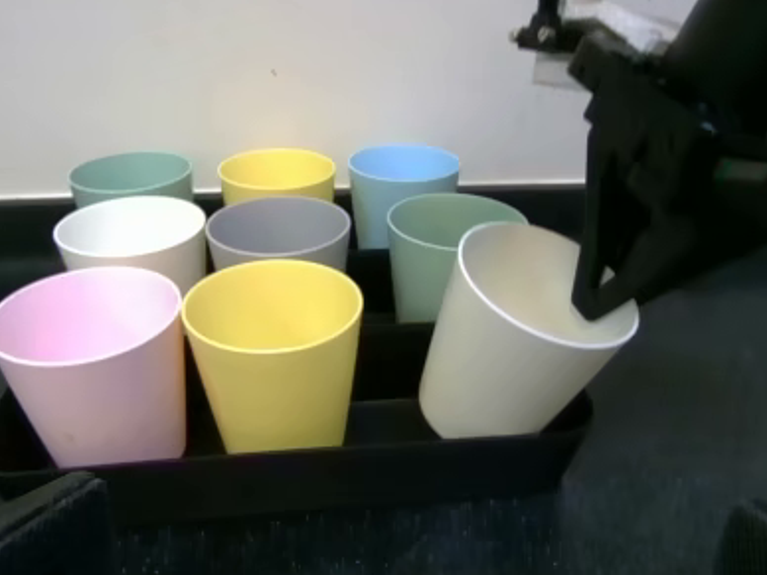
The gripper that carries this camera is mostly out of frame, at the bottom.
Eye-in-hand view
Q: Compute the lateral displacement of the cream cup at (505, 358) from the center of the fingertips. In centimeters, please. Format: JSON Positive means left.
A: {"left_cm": -3.9}
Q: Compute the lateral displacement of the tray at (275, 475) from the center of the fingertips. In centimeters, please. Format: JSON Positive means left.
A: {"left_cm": 5.5}
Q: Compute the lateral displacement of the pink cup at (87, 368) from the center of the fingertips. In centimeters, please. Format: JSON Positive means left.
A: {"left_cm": 11.8}
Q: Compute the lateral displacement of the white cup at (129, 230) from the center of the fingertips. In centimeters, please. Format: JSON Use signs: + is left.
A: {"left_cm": 16.6}
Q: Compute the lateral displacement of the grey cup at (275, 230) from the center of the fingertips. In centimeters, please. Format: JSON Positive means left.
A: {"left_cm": 8.2}
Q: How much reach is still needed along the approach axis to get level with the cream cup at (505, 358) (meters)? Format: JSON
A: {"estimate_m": 0.153}
